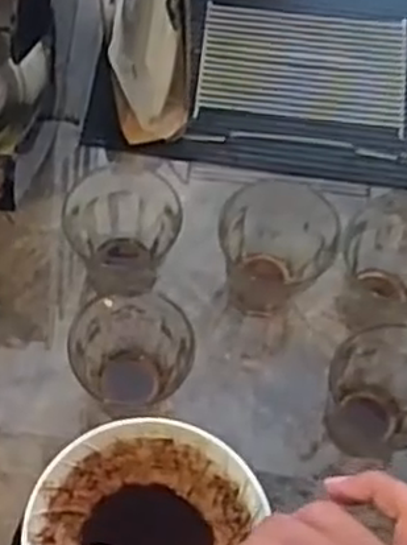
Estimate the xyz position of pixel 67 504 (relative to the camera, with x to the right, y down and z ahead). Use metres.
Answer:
(-0.066, 0.113, 0.422)

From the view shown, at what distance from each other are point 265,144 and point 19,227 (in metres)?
0.202

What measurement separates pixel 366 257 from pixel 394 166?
0.090 metres

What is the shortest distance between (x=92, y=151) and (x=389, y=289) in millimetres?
255

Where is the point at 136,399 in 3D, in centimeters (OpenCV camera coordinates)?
(-4.6, 8.7, 60.6)

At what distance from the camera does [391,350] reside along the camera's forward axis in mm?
615

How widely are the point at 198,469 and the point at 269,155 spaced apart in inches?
13.38

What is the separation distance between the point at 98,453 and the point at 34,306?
23.6 cm

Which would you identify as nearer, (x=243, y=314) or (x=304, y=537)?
(x=304, y=537)

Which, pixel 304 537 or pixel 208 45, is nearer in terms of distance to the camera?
pixel 304 537

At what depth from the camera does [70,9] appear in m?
0.745

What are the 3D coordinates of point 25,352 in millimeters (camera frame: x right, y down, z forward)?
(-127, 57, 625)

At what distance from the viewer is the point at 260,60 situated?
0.700 metres

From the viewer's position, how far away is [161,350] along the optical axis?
0.607 m

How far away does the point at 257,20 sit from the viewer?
0.700 metres

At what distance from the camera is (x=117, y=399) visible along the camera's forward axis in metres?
0.608

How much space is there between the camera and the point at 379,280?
666 mm

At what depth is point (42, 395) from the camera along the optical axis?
615 millimetres

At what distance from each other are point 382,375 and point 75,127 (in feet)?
0.992

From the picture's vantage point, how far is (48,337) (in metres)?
0.632
